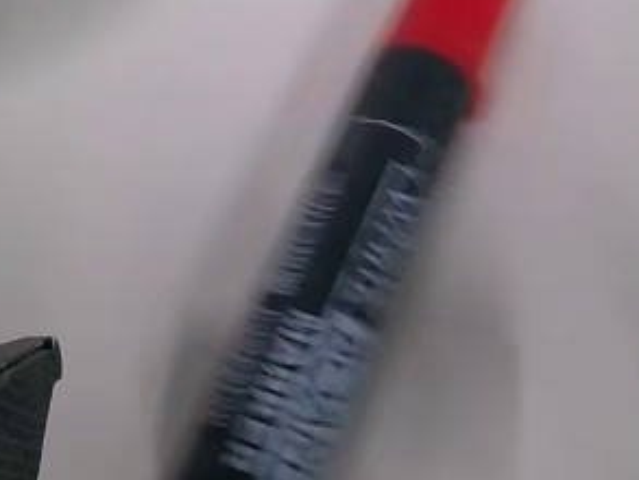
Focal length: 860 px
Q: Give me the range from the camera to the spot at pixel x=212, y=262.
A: 12.9 centimetres.
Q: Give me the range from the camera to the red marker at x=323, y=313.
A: 11.4 centimetres.
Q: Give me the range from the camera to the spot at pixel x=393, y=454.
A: 11.9 centimetres.
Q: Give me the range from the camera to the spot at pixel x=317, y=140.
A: 13.7 centimetres.
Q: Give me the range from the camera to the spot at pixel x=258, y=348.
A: 11.3 centimetres.
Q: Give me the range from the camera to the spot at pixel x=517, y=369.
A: 12.3 centimetres.
